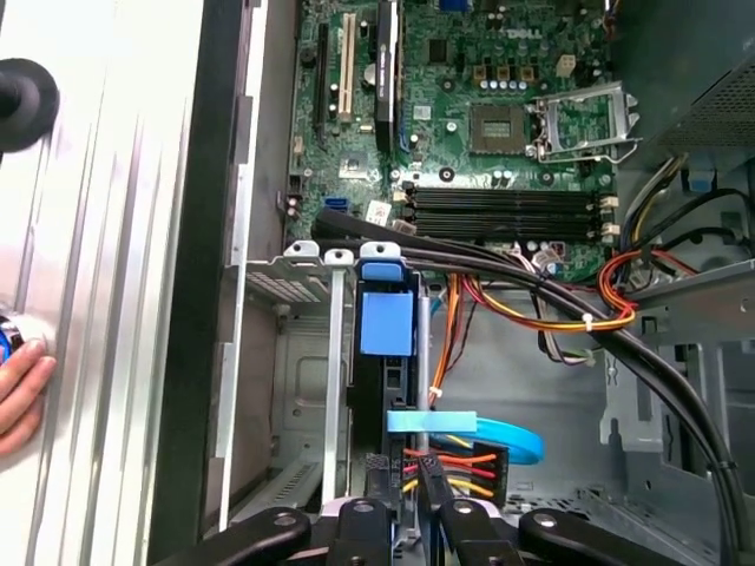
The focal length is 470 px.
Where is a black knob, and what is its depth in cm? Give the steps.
Location: (30, 97)
Edges: (29, 60), (29, 146)
Size in pixels = 146 − 60 = 86 px
Actual size ≈ 7.5 cm
Depth = focal length × actual size / size in pixels = 470 × 7.5 / 86 = 41.0 cm
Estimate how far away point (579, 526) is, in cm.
10.5
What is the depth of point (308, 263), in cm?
21.4
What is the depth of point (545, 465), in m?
0.334
